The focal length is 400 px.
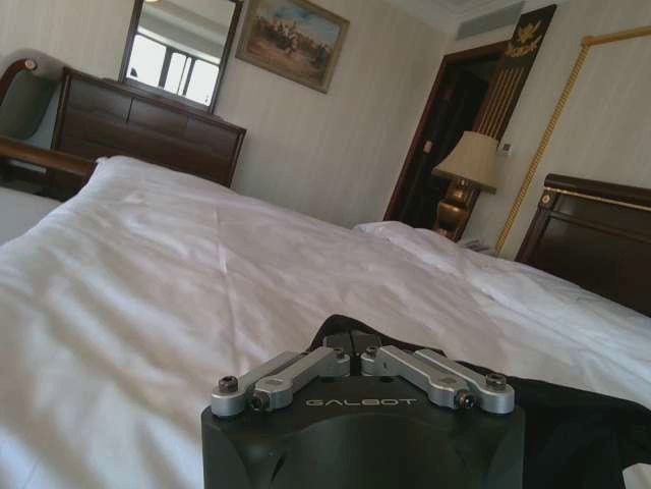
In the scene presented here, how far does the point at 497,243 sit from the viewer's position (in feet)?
8.45

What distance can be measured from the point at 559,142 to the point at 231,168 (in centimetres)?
216.8

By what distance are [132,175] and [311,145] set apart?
2.55 m

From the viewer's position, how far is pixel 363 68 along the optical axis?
3.52 meters

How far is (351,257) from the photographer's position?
1094 millimetres

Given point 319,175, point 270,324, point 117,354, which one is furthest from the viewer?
point 319,175

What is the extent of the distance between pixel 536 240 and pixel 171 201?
2.02 m

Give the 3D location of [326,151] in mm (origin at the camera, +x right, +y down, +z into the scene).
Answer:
(-13, -893, 3640)

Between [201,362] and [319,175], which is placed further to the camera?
[319,175]

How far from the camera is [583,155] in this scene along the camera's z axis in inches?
85.72

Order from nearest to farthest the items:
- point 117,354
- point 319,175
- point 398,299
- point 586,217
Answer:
point 117,354 < point 398,299 < point 586,217 < point 319,175

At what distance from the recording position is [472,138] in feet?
8.43

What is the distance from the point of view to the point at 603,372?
0.81 metres

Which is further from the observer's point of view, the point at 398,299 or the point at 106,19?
the point at 106,19

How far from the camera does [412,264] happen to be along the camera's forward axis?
128.7 centimetres

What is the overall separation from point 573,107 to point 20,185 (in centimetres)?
345.8

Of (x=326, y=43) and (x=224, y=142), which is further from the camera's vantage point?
(x=326, y=43)

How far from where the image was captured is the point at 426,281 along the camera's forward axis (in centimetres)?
106.2

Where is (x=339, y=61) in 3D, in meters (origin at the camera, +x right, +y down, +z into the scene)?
(0.101, -1.618, 3.437)

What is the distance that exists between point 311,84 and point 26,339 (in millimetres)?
3418

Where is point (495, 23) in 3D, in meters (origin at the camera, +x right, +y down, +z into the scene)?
(1.316, -1.765, 3.110)

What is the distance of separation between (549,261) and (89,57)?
334.5 cm

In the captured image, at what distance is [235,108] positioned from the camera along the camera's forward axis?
328.9 cm
